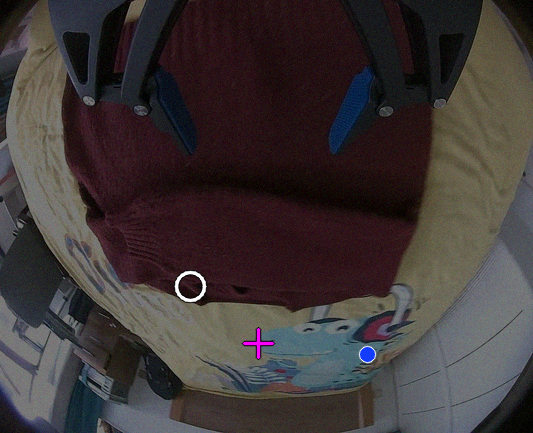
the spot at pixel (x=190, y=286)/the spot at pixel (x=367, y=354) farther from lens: spot at pixel (x=367, y=354)
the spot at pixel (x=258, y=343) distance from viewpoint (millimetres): 503
